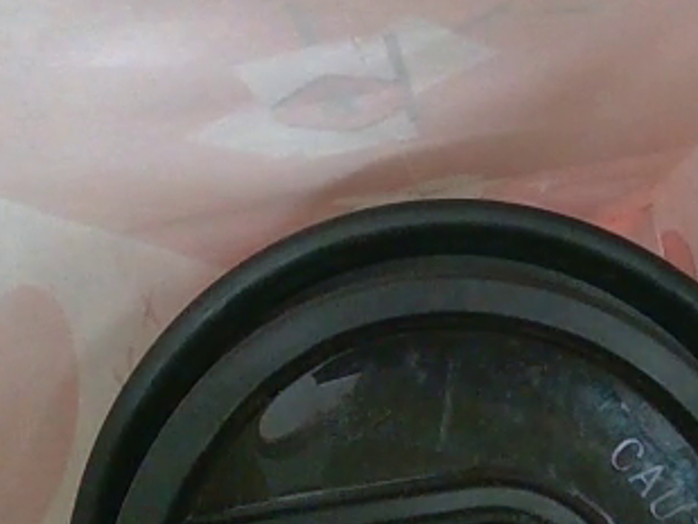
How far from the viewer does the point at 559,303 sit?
0.09 metres

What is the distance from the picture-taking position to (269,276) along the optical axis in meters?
0.10

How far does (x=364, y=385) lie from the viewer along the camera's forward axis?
8.9 centimetres

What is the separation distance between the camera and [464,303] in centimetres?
8.7

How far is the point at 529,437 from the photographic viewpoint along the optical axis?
87 mm

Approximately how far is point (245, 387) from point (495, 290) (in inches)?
1.04

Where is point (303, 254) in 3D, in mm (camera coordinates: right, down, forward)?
(-5, -1, 94)

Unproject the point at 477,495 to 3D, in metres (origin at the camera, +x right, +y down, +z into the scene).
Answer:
(0.013, 0.023, 0.085)

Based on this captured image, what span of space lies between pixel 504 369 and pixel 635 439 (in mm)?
15

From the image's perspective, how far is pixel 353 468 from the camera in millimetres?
88

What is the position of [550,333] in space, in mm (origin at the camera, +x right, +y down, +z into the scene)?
(20, 7, 87)

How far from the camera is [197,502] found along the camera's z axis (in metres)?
0.09

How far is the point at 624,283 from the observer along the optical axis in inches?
3.69

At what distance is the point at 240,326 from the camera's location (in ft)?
0.32
